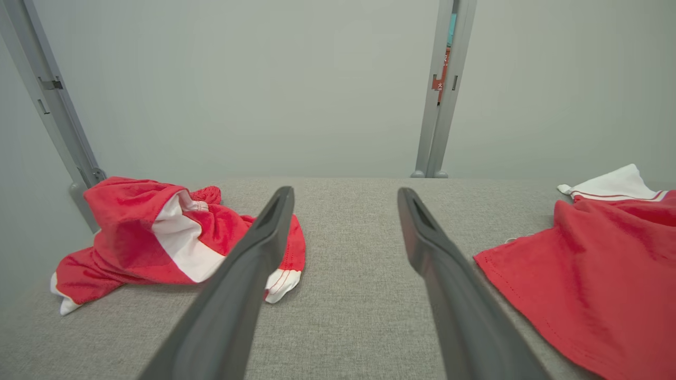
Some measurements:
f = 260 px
farther from camera: the surface at (x=130, y=215) than the surface at (x=354, y=216)? Return JSON.
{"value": false}

What's the z-distance of the surface at (x=153, y=18) from the camera? Report lengths in millimeters. Return JSON.
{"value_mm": 565}

depth of the surface at (x=554, y=231) relative to the surface at (x=307, y=349), how much more
Report lengths in millimeters. Return JSON.
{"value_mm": 97}

Distance of the surface at (x=414, y=120) from the lens? Report lengths in millimeters. Return JSON.
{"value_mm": 664}

camera to the surface at (x=495, y=89) distance pls
Report lengths in millimeters. Return JSON.
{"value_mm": 622}

Estimate the true distance between the surface at (x=153, y=18) and the surface at (x=495, y=89). Report lengths in millimeters. Return JSON.
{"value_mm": 819}

